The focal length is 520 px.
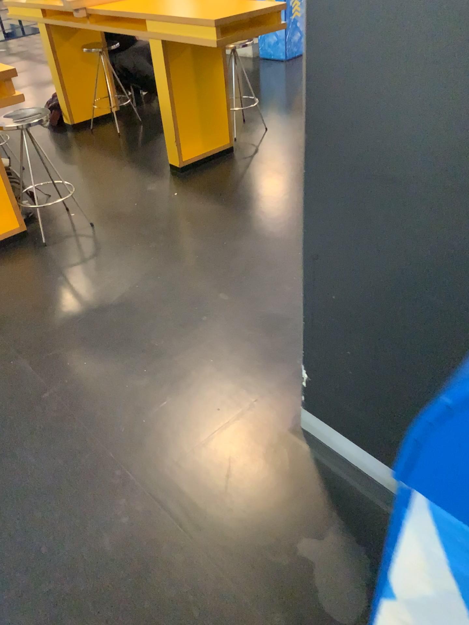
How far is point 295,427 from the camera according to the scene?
1.62m

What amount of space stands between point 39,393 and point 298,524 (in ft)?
3.31

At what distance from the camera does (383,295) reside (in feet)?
3.65

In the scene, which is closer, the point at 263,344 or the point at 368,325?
the point at 368,325

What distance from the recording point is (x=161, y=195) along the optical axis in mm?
3051

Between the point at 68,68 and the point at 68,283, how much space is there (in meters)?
2.36

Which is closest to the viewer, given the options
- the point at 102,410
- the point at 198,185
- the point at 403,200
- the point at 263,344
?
the point at 403,200

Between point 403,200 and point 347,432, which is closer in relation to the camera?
point 403,200

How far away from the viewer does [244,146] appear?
11.7 ft

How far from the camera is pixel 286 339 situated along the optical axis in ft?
6.41

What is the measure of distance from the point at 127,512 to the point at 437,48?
1305mm

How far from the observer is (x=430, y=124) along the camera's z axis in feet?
2.79

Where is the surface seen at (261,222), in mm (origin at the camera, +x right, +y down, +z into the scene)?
(145, -435, 2697)

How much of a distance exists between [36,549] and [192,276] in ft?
4.26

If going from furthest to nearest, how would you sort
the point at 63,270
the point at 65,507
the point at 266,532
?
the point at 63,270, the point at 65,507, the point at 266,532

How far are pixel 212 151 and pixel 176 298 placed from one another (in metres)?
1.61

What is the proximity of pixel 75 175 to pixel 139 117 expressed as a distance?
3.85ft

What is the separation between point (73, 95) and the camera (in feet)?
13.3

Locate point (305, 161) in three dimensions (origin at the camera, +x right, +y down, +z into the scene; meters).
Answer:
(0.15, -0.31, 1.10)

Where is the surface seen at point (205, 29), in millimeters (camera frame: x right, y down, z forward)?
(-140, -1371, 2570)

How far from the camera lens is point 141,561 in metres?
1.32

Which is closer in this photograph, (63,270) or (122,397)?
(122,397)

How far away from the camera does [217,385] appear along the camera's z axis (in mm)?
1791
